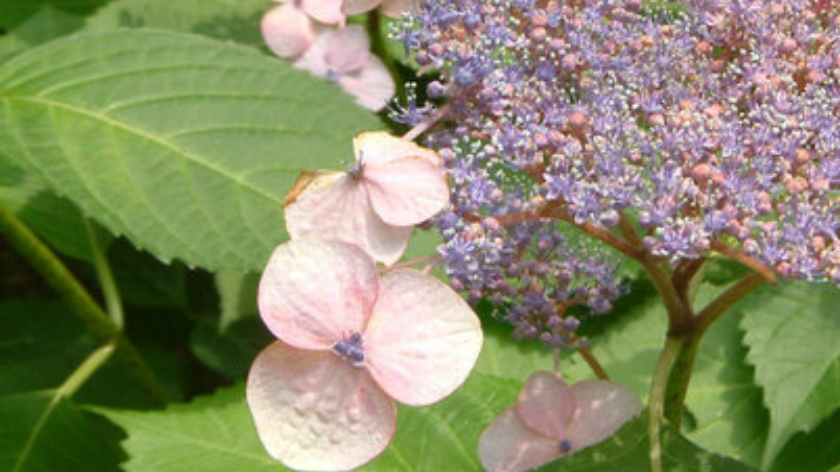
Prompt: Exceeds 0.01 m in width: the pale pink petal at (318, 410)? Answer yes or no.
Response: yes

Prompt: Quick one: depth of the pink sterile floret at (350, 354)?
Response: Around 0.32 m.

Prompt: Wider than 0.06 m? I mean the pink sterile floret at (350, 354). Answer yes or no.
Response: no

